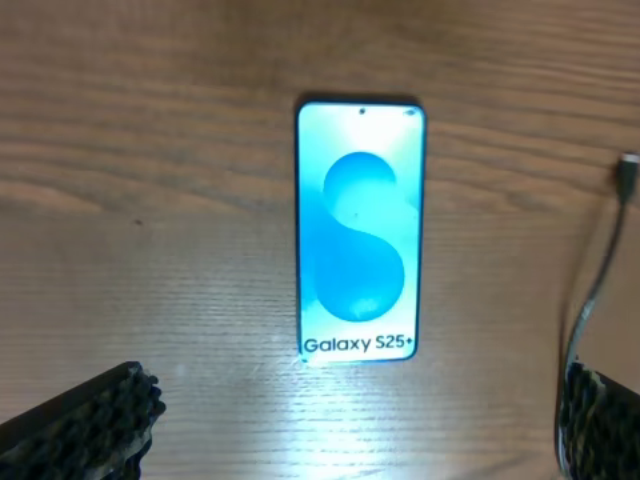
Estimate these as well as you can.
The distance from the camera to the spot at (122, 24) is 23 cm.
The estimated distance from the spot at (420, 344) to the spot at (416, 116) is 14 cm.
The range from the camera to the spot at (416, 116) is 24 cm.
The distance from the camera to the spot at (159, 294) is 26 cm.
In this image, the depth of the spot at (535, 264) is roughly 27 cm.
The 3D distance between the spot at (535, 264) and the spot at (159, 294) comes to 24 cm.
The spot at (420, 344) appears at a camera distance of 28 cm.
